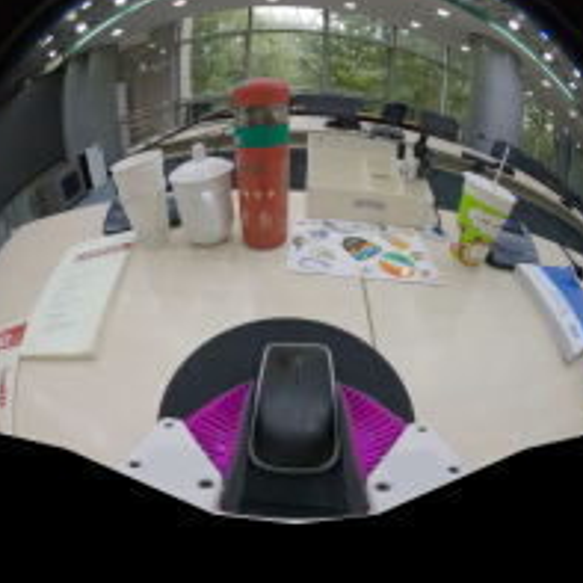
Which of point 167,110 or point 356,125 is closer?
point 356,125

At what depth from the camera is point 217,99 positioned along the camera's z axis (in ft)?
11.994

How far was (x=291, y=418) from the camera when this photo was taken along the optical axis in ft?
0.508

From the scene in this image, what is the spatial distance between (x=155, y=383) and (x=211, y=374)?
0.189 ft

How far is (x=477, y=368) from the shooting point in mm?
212

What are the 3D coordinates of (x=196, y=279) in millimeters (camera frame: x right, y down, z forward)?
(-119, -15, 310)

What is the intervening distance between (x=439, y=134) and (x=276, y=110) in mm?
2975

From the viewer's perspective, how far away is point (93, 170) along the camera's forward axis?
9.049ft

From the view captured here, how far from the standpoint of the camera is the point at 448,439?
0.537 ft

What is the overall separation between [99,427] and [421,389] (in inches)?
11.93

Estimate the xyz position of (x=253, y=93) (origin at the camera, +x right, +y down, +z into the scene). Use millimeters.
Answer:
(-43, -213, 215)

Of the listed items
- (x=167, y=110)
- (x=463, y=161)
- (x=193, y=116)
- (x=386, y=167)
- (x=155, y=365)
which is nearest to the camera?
(x=155, y=365)

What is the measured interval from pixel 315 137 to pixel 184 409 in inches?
19.40

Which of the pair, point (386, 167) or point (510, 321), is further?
point (386, 167)

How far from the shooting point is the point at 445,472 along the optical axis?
6.2cm

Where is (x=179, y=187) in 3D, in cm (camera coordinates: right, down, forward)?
(-14.4, -13.2, 29.0)

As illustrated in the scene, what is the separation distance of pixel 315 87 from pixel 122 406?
5.135 m

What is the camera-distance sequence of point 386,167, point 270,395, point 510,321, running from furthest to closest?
point 386,167 > point 510,321 > point 270,395

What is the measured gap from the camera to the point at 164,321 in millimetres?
260

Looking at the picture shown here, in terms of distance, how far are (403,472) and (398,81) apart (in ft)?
18.272

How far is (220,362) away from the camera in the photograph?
0.223 metres

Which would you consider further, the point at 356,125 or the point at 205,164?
the point at 356,125

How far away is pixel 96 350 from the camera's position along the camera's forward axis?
0.217 m
